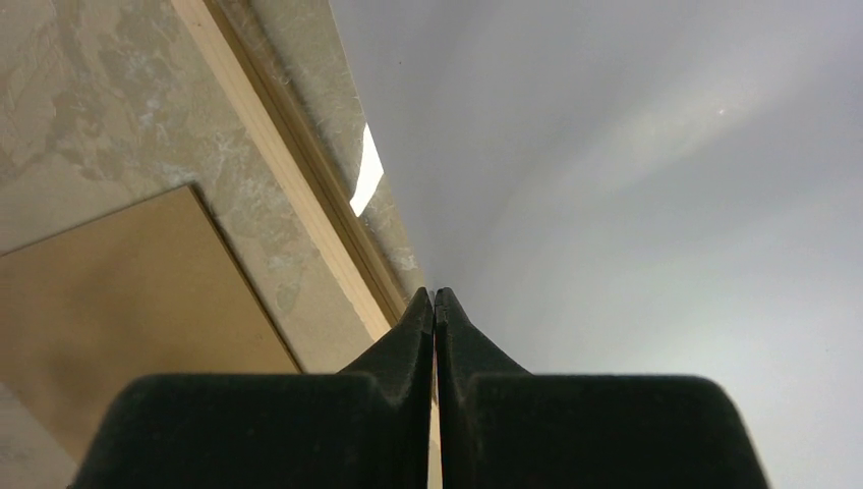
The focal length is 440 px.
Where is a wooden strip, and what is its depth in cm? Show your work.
Pixel: (271, 112)
Opposite edges: (272, 171), (320, 142)
Size in pixels = √((320 − 272)² + (171 − 142)²) = 56 px
Actual size ≈ 2.6 cm
Depth = focal length × actual size ÷ size in pixels = 440 × 2.6 ÷ 56 = 20.4 cm
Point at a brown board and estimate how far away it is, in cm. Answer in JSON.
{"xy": [130, 305], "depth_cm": 29.3}
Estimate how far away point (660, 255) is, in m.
0.194
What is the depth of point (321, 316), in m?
0.260
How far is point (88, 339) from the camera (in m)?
0.322
